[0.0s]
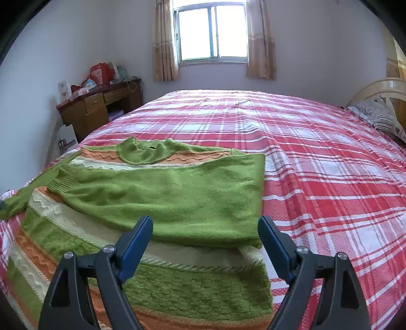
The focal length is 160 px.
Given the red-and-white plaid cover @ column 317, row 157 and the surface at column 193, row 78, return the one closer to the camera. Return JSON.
{"estimate": "red-and-white plaid cover @ column 317, row 157"}
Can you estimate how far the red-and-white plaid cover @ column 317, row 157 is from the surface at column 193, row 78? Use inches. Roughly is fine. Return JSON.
{"estimate_in": 80}
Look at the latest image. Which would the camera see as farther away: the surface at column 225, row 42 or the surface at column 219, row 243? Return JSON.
{"estimate": "surface at column 225, row 42"}
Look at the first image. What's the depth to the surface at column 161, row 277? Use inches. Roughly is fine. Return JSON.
{"estimate_in": 4}
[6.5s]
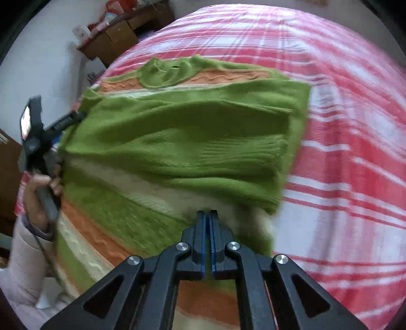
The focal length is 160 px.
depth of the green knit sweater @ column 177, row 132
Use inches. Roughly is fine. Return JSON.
{"estimate_in": 6}
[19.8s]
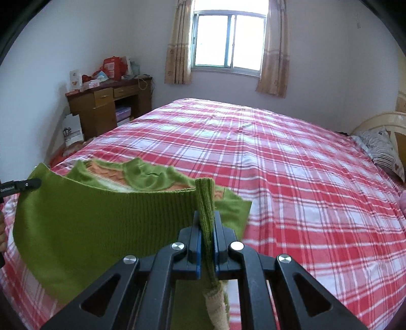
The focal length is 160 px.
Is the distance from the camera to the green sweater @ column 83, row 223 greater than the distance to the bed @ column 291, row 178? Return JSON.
{"estimate": false}
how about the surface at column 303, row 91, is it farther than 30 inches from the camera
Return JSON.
{"estimate": true}
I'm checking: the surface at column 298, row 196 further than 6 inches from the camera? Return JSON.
{"estimate": true}
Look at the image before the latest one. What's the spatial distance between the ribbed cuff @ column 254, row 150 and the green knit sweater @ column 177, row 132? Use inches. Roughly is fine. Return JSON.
{"estimate_in": 3}
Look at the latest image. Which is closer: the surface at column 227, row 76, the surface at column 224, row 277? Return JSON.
{"estimate": "surface at column 224, row 277"}
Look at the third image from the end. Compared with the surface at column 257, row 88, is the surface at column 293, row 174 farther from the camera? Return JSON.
{"estimate": false}
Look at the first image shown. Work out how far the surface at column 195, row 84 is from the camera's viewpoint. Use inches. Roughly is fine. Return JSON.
{"estimate_in": 73}
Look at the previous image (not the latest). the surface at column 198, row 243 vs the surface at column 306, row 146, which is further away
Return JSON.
{"estimate": "surface at column 306, row 146"}
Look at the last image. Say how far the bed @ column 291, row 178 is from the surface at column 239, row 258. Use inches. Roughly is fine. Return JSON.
{"estimate_in": 15}
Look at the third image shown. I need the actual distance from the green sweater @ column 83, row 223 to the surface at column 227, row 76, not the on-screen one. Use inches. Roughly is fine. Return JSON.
{"estimate_in": 83}
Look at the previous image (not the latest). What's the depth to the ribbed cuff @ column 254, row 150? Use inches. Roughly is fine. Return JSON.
{"estimate_in": 4}
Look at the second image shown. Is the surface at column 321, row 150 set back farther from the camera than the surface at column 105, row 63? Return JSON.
{"estimate": false}
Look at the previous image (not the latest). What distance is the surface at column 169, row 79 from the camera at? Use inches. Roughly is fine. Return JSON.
{"estimate_in": 8}
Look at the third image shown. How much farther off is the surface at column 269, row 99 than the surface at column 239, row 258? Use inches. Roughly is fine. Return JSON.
{"estimate_in": 65}
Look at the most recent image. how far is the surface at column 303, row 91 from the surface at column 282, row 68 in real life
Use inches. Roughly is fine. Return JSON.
{"estimate_in": 16}
